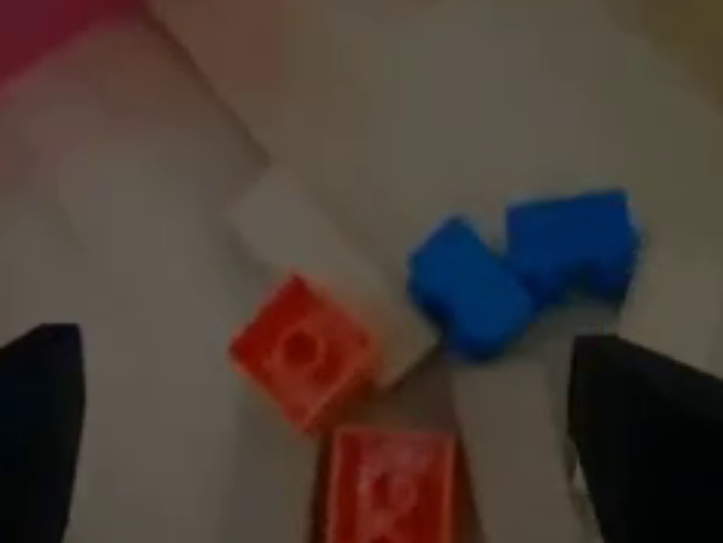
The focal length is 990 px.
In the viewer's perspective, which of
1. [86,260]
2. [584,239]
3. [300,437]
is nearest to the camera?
[584,239]

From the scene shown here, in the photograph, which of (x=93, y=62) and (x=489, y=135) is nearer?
(x=489, y=135)

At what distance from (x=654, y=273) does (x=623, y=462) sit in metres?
0.19

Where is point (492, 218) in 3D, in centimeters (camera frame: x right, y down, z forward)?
(3.9, -1.7, 31.0)

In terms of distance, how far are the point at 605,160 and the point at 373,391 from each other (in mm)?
99

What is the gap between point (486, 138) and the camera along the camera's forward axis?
31.6cm

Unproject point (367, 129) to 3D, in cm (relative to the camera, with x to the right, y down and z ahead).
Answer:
(0.1, -4.6, 32.3)

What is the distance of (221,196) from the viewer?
32.6 cm

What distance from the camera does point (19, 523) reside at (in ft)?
0.28

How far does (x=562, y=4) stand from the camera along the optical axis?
1.055 feet

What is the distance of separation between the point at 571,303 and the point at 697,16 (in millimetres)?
99

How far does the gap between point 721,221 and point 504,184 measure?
0.06m

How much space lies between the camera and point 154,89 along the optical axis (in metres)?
0.34

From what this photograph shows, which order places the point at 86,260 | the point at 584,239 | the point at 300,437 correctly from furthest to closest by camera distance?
the point at 86,260
the point at 300,437
the point at 584,239

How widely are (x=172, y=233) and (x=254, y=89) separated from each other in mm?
56

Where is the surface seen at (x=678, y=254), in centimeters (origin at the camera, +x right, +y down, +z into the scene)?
(8.6, -0.5, 28.4)

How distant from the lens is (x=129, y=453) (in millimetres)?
311

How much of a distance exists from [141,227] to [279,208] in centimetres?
5.3

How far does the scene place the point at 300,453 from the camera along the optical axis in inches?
11.80

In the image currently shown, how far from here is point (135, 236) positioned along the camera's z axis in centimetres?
32.8

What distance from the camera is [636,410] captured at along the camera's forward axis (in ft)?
0.31

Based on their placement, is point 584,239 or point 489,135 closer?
point 584,239

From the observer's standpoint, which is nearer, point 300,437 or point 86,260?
point 300,437
